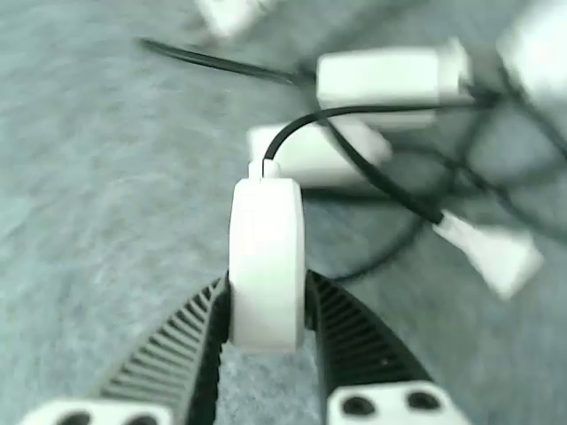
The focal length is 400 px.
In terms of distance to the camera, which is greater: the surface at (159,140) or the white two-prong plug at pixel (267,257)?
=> surface at (159,140)
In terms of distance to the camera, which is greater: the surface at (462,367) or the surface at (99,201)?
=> surface at (99,201)
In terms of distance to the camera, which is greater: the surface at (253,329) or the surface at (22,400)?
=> surface at (22,400)
